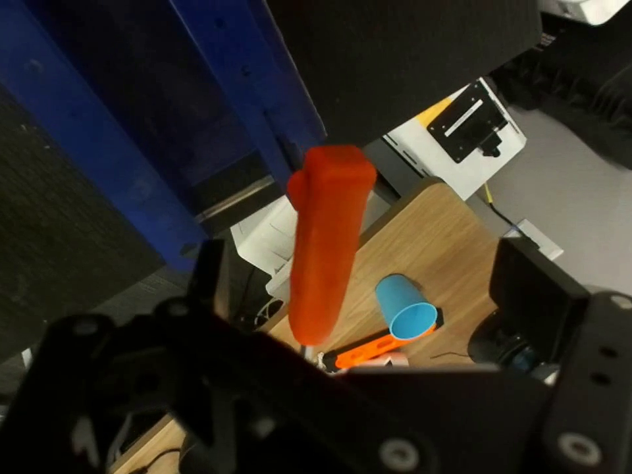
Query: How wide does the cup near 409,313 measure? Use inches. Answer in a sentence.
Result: It's about 2.8 inches across.
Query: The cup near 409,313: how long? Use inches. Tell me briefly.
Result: around 4.1 inches
